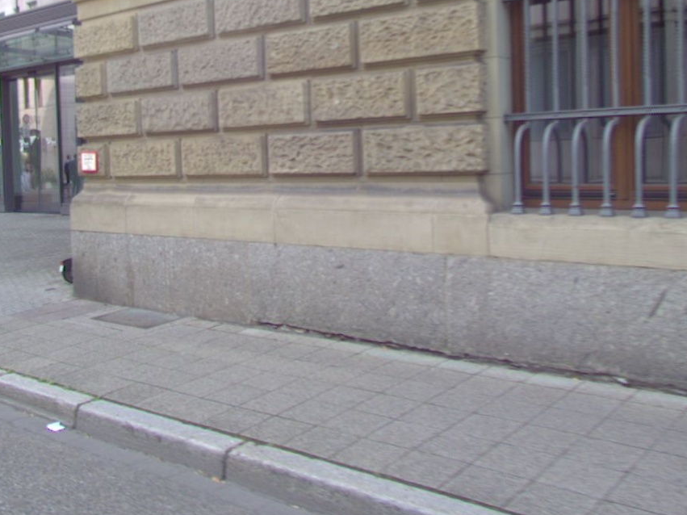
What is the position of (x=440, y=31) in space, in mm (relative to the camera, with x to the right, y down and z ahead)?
(643, -1464, 5340)

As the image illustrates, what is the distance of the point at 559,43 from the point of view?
17.3 ft

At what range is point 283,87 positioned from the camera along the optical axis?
6197 mm

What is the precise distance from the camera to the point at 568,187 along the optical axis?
5.27 meters

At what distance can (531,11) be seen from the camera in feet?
16.9

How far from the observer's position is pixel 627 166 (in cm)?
515

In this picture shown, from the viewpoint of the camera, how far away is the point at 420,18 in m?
5.41

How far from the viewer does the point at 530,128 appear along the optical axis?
17.9 feet

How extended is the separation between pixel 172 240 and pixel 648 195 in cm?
392

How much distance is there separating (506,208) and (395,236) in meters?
0.78

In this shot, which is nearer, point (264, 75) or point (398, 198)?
point (398, 198)

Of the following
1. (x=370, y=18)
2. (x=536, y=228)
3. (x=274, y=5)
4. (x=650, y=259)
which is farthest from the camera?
(x=274, y=5)

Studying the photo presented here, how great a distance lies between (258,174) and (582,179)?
8.42ft

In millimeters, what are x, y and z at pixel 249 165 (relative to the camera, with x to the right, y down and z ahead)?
(-778, -734, 6539)

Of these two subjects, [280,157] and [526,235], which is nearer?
[526,235]

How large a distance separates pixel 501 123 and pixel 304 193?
164 centimetres

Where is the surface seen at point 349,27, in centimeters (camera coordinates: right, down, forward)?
(4, -163, 580)

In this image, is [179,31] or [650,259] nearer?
[650,259]

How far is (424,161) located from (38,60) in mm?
13976

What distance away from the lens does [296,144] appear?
6.20 m

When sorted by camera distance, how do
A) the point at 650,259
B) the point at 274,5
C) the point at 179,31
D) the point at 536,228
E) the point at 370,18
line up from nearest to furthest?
the point at 650,259, the point at 536,228, the point at 370,18, the point at 274,5, the point at 179,31

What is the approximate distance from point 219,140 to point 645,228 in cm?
346

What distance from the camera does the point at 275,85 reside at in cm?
626
